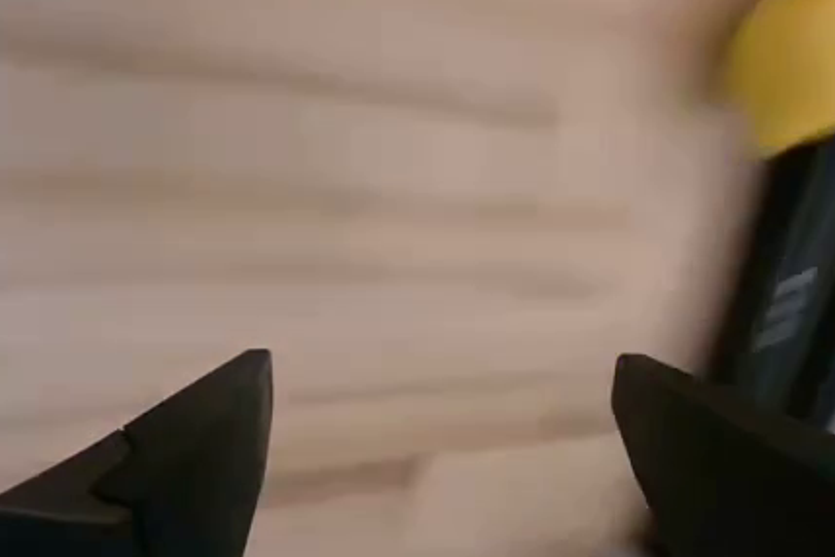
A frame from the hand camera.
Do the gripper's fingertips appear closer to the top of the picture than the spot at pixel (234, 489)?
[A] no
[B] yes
B
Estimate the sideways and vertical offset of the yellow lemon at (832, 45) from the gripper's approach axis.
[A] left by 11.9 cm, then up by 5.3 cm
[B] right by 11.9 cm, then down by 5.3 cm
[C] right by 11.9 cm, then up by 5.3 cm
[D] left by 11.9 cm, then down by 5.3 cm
C
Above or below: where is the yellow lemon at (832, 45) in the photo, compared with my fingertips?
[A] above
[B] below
A
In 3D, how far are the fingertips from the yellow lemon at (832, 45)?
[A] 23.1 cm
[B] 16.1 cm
B
